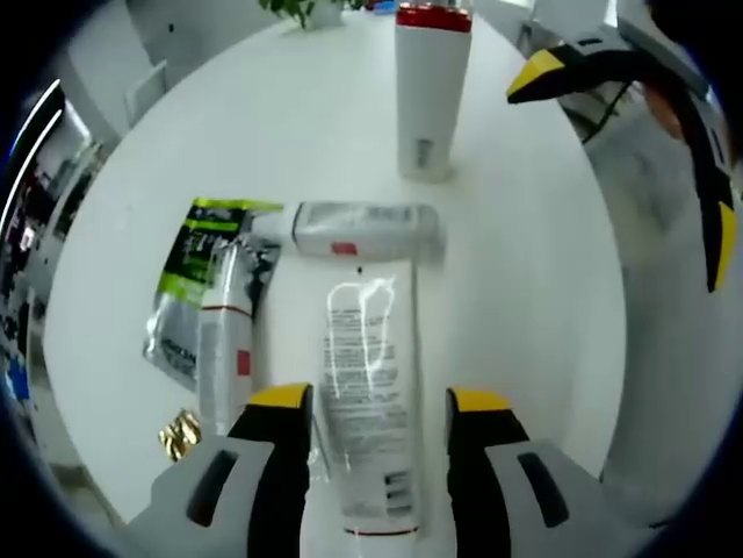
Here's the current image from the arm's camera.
After mirroring the image left-to-right, would the green sachet at (186, 273) sit to the right or left of the silver tube?
=> right
In the horizontal range covered by the green sachet at (186, 273) and the silver tube, is the green sachet at (186, 273) at the right or left end?
=> left
